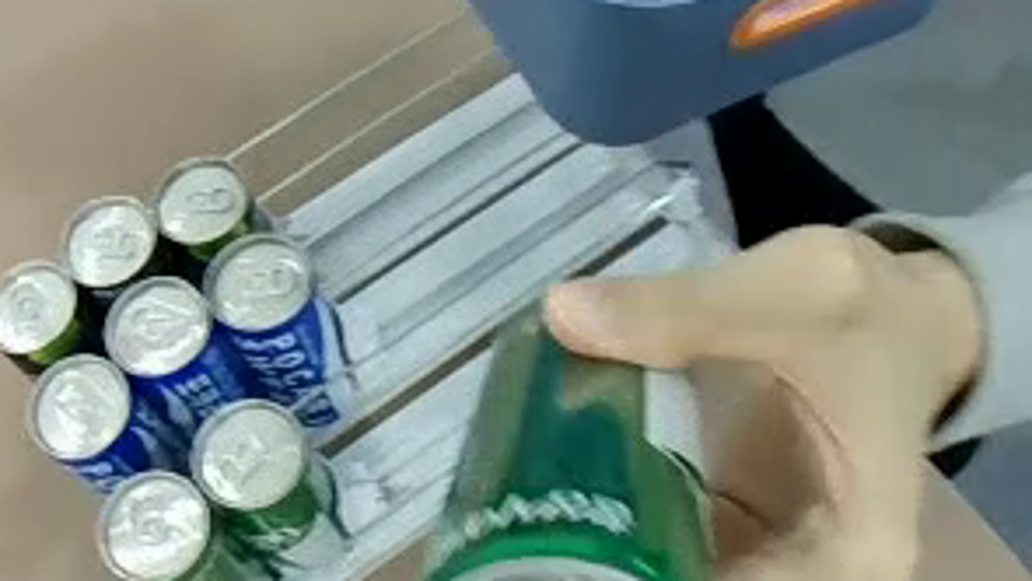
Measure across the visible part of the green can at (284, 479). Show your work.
Actual size ≈ 5.0 cm
Edges: (228, 518), (321, 455)
Size in pixels = √((321 − 228)² + (518 − 455)²) = 112 px
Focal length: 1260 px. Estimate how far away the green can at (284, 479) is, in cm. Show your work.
Distance from the camera = focal length × actual size ÷ size in pixels = 1260 × 5.0 ÷ 112 = 56.2 cm
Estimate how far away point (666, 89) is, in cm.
44.1
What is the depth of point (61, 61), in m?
0.804
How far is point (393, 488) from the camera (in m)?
0.680
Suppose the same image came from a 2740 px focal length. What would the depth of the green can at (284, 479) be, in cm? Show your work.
Distance from the camera = focal length × actual size ÷ size in pixels = 2740 × 5.0 ÷ 112 = 122.3 cm
